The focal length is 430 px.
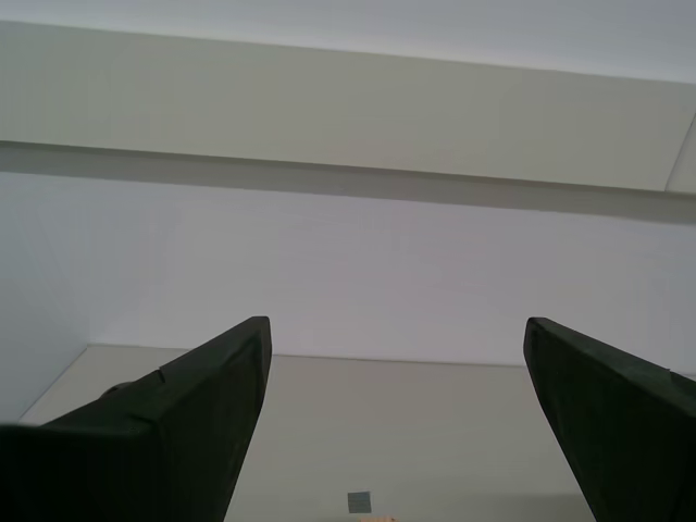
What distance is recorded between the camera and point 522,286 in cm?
58.1

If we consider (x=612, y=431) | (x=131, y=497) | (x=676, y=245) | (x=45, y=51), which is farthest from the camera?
(x=676, y=245)

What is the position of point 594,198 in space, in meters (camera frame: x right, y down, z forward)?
(0.298, -0.088, 0.531)

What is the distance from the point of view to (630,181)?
48.8 centimetres

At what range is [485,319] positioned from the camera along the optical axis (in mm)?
601

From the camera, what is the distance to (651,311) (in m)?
0.606

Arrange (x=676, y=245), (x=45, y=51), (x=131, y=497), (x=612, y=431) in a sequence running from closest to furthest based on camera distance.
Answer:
(x=131, y=497) → (x=612, y=431) → (x=45, y=51) → (x=676, y=245)

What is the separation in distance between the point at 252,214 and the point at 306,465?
11.63 inches

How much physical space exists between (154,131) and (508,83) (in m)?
0.371

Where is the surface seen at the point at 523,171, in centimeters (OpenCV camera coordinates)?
(18.8, -10.9, 47.8)

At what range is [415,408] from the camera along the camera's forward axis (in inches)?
21.77

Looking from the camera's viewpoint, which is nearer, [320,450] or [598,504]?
[598,504]

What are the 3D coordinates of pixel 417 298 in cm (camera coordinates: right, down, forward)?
(8.2, 4.1, 58.2)

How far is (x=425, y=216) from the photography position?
533mm

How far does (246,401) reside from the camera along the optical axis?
0.287 ft

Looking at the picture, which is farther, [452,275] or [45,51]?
[452,275]

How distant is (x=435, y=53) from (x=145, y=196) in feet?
1.210

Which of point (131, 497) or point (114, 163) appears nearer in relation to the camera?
point (131, 497)

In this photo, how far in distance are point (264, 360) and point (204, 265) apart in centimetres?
48.4

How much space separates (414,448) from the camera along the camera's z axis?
49.4 cm

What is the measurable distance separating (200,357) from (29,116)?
500mm

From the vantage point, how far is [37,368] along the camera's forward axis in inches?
22.51

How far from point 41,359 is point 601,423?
700 millimetres
